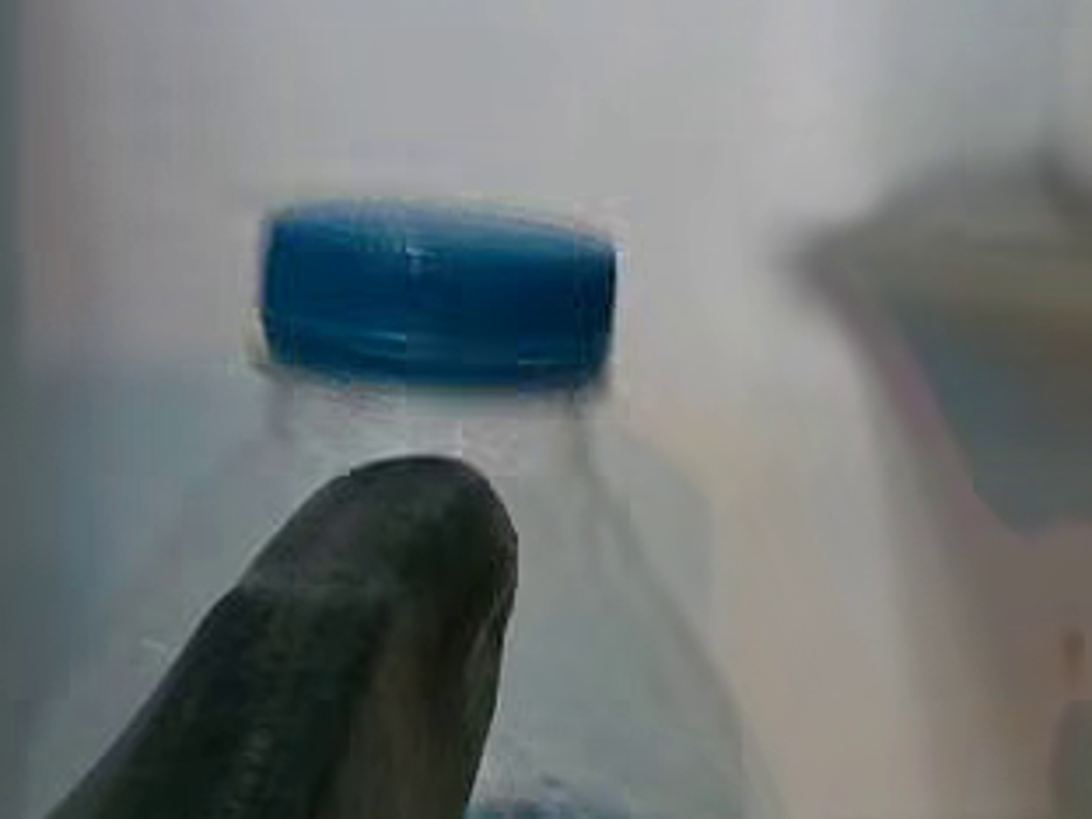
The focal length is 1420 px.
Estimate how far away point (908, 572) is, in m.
0.187
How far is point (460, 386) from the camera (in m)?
0.118
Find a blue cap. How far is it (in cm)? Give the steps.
Pixel: (418, 295)
Edge pixels: (265, 283), (611, 306)
Apparent size = sqrt((611 - 265)**2 + (306 - 283)**2) = 347 px
Actual size ~ 2.9 cm
Distance from the camera = focal length * actual size / apparent size = 1420 * 2.9 / 347 = 11.9 cm
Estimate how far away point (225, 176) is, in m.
0.171
